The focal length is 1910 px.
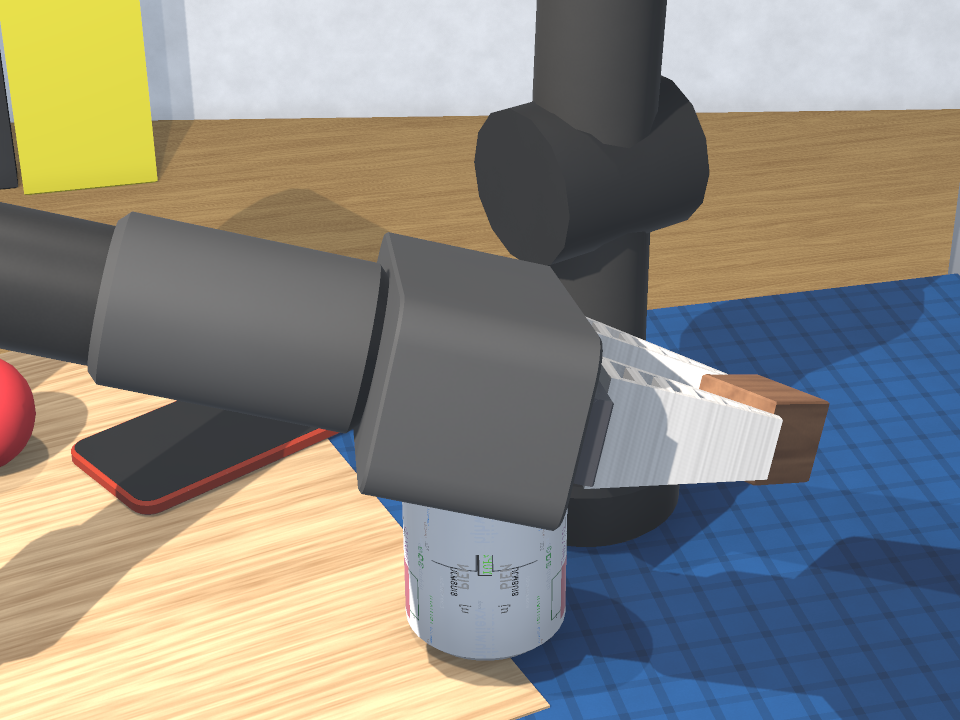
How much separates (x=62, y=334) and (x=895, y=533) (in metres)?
0.534

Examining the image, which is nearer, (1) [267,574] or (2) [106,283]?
(2) [106,283]

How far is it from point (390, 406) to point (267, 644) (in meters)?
0.406

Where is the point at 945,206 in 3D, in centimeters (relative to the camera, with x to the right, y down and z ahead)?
(74.7, -24.6, 306.6)

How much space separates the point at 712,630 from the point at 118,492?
306mm

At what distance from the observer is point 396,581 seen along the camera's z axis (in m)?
0.903

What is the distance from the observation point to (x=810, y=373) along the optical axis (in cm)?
107.0

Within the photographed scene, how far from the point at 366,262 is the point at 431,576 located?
321 mm

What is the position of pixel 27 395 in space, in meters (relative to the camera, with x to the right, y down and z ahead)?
(-0.231, 0.018, 0.975)

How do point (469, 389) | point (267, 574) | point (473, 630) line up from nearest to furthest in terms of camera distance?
point (469, 389) < point (473, 630) < point (267, 574)

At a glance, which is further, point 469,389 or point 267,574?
point 267,574

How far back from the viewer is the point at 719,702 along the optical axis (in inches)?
32.59

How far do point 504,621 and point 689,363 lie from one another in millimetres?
291

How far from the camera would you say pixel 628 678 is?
842mm

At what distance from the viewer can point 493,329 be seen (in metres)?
0.482

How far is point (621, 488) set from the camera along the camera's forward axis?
0.912m

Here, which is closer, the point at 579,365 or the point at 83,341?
the point at 579,365

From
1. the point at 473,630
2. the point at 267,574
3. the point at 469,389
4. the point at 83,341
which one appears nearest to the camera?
the point at 469,389

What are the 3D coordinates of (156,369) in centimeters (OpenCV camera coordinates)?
(-8.7, 0.3, 51.6)

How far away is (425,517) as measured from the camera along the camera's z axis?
0.818 metres

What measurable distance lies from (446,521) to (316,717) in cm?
10.2

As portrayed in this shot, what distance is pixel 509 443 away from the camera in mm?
486

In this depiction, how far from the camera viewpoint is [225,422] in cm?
101.2
